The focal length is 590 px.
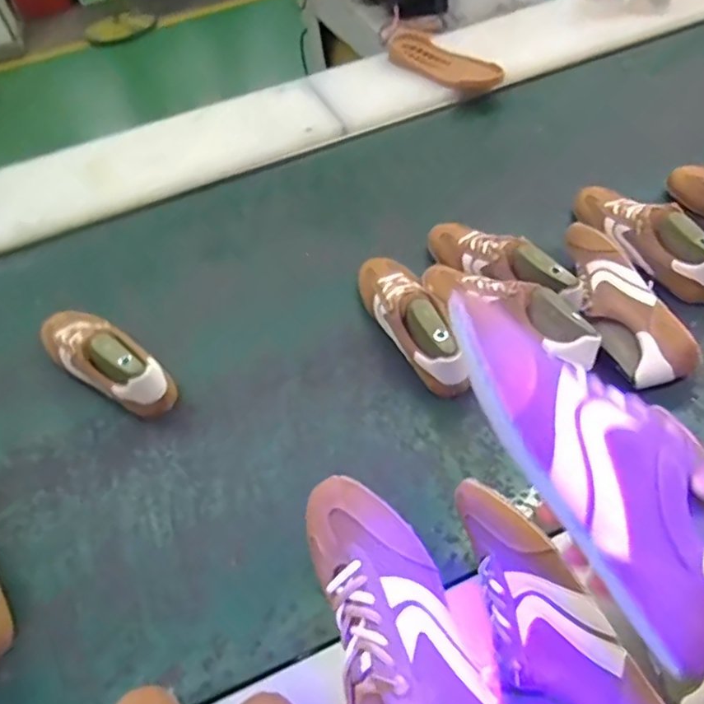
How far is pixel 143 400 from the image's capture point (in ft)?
2.534

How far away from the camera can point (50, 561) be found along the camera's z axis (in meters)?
0.699

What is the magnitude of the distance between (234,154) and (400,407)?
2.153 ft

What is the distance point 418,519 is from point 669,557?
1.175ft

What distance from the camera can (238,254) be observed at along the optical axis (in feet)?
3.330

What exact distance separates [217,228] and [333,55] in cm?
128.4

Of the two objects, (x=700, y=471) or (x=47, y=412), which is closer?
(x=700, y=471)

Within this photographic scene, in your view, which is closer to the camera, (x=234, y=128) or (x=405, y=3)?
(x=234, y=128)

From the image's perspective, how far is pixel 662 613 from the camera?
1.083ft

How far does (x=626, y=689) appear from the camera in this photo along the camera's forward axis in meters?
0.436

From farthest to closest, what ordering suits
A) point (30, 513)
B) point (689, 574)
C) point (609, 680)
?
1. point (30, 513)
2. point (609, 680)
3. point (689, 574)

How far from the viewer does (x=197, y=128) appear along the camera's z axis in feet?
3.956

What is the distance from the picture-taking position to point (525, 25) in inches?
52.46

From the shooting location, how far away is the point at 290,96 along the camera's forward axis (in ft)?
3.934

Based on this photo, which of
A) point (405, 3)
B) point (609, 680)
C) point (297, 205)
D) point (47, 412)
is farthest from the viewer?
point (405, 3)

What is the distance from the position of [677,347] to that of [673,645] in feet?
1.537

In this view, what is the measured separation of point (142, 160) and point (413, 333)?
734mm

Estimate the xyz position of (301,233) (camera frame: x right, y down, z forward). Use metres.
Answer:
(-0.087, -0.207, 1.031)

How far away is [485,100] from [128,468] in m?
0.992

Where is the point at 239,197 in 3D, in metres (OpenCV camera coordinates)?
(-0.212, -0.292, 1.111)

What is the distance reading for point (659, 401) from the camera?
0.729m

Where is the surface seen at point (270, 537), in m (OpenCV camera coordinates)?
(-0.090, 0.205, 0.668)

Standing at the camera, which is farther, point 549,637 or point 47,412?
point 47,412
